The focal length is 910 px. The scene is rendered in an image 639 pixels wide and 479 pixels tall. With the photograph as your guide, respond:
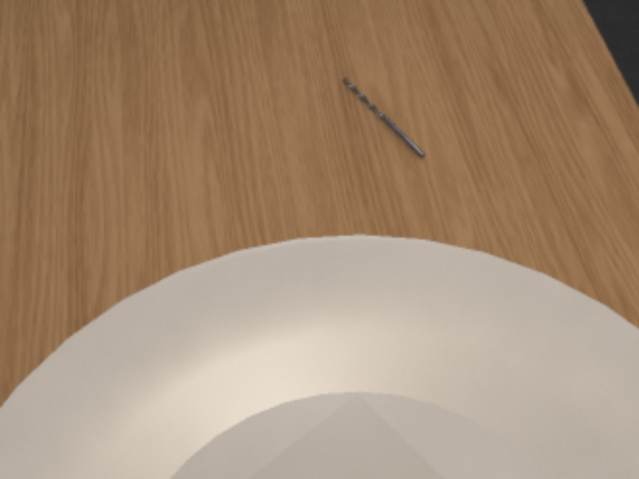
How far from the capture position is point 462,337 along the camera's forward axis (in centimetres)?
31.9

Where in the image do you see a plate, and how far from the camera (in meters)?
(448, 371), 0.315 meters

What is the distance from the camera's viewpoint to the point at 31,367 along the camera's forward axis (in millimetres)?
328

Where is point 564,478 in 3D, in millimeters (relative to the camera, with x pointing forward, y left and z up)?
(292, -79, -77)

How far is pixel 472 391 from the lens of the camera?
0.311 meters

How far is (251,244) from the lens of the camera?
1.189ft

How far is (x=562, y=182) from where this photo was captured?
1.246 feet

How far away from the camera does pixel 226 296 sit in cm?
32.4

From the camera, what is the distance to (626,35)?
1727 mm

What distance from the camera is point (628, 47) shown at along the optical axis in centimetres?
170.6
